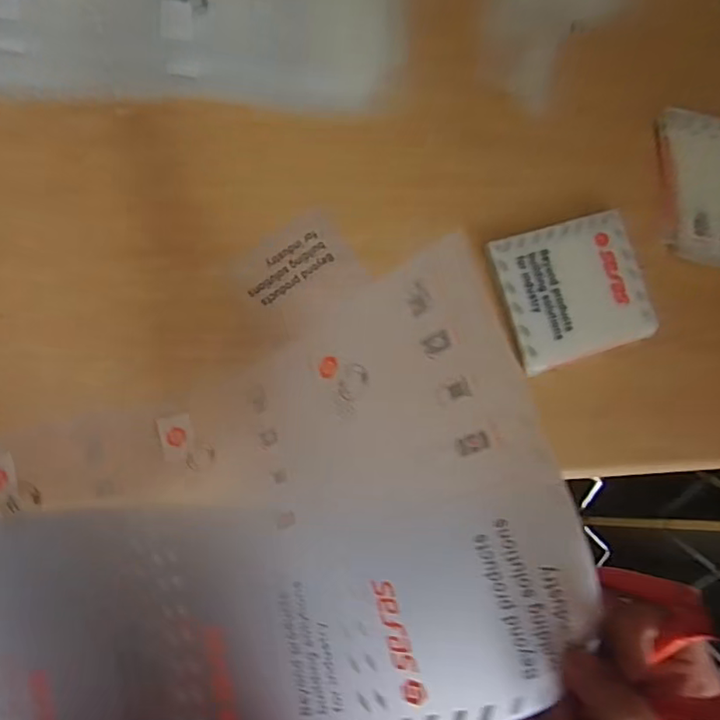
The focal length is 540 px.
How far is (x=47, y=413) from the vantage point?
0.300m

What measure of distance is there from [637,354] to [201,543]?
354 mm

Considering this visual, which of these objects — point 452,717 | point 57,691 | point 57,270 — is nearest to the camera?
point 452,717

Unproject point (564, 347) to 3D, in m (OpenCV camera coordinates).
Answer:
(0.139, -0.001, 0.430)

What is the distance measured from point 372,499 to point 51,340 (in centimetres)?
22.0

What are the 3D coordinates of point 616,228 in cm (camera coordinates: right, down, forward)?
(18.1, -8.8, 47.0)

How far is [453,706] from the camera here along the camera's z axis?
0.716 ft

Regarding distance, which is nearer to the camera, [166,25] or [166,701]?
[166,701]

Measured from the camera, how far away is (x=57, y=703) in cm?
25.6

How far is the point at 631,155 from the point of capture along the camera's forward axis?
0.510 meters

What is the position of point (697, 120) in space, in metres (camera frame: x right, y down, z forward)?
(0.249, -0.173, 0.519)

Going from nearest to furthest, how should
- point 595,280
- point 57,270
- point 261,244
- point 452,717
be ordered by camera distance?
point 452,717, point 57,270, point 261,244, point 595,280

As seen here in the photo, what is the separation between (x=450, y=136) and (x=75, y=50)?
265 mm

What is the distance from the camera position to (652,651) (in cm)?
22.5

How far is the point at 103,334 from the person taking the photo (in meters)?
0.327

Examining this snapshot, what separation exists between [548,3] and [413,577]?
462 mm

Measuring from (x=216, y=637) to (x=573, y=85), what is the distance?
490 millimetres

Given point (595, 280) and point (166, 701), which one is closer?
point (166, 701)

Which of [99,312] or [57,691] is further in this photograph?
[99,312]

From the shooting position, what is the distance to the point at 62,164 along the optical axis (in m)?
0.342

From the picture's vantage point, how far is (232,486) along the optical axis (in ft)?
0.998

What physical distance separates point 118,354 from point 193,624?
17.5cm

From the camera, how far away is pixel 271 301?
14.54 inches
